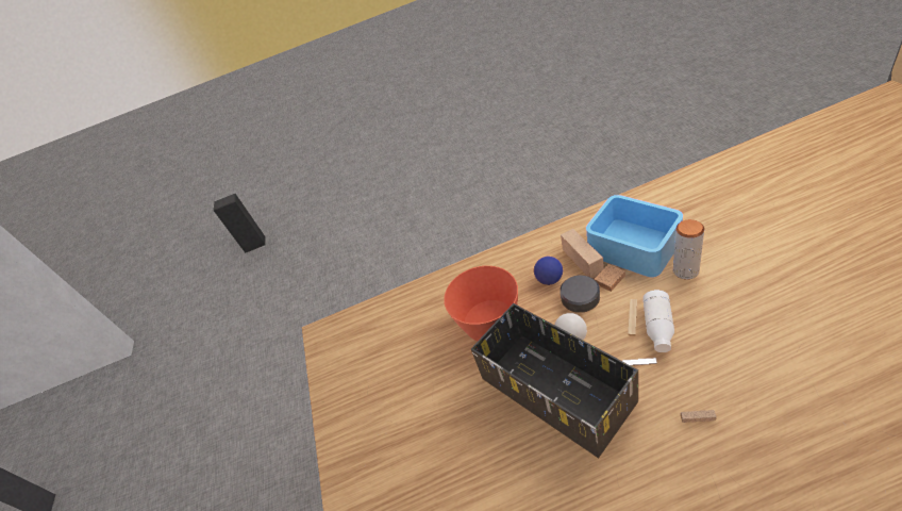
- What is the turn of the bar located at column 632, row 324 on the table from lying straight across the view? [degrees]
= 74
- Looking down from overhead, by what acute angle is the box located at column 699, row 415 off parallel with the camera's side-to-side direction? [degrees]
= 4
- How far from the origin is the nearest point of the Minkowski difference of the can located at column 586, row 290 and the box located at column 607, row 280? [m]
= 0.009
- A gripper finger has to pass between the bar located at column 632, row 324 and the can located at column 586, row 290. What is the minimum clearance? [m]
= 0.062
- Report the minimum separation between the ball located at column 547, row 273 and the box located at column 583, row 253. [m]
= 0.042
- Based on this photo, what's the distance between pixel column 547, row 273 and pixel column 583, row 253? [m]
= 0.096
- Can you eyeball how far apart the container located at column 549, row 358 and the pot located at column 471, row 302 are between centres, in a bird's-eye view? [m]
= 0.228
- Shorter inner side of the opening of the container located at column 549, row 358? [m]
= 0.127
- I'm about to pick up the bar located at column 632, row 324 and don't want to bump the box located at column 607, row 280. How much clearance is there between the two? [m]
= 0.046
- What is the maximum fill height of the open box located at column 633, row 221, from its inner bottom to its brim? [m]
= 0.071
